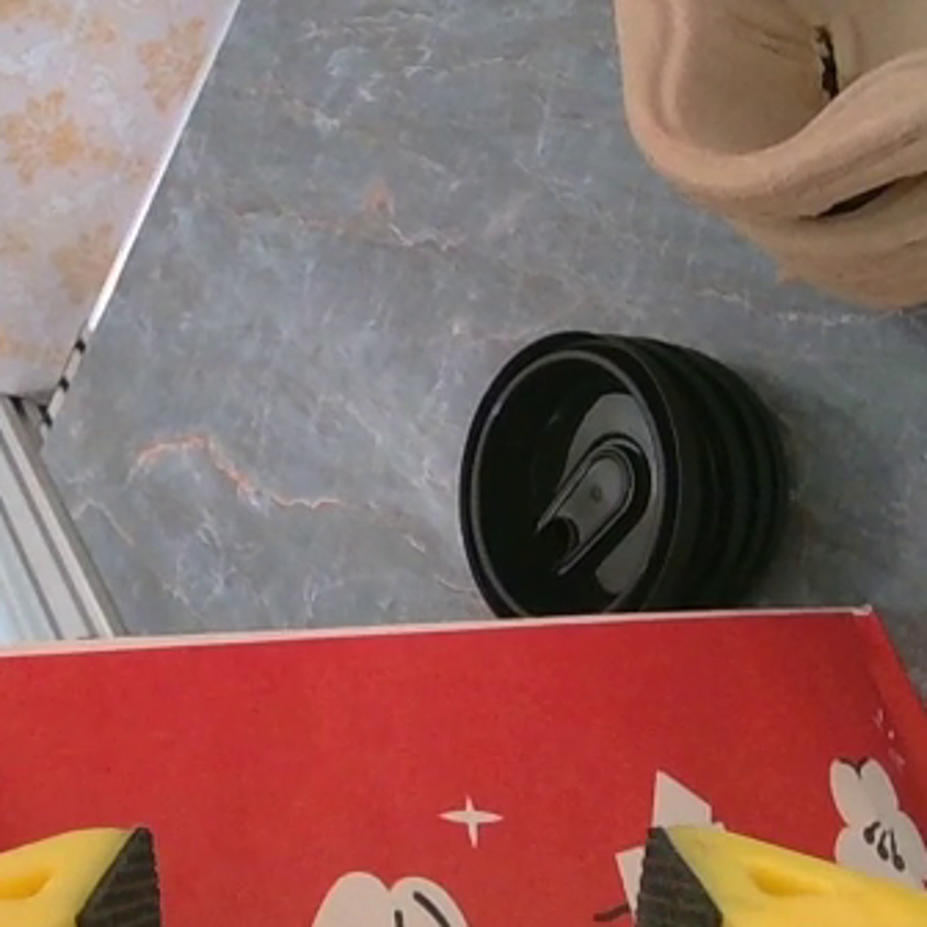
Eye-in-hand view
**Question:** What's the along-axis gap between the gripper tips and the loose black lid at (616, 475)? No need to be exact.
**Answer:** 8 in more.

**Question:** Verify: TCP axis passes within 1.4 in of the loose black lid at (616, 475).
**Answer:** No.

